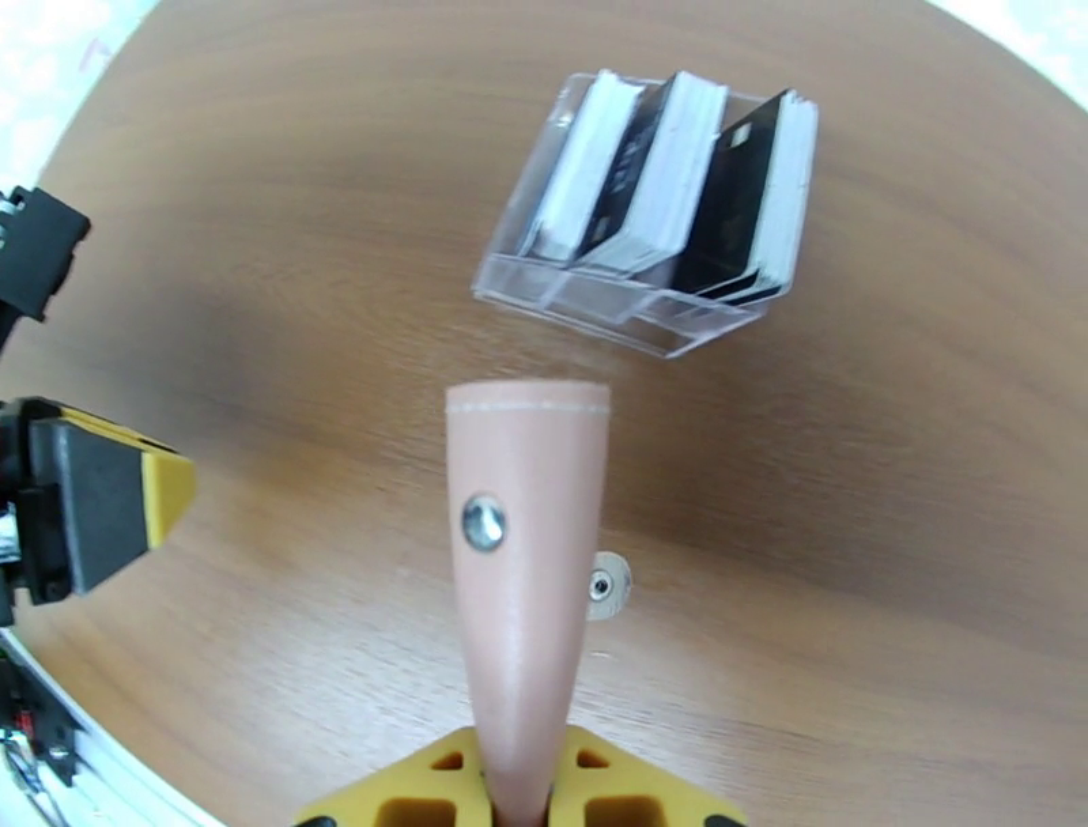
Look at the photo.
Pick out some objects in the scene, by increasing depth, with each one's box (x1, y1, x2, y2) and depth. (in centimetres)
1. business card stack: [520, 69, 817, 307], 17.7 cm
2. clear plastic card holder: [473, 73, 767, 358], 20.2 cm

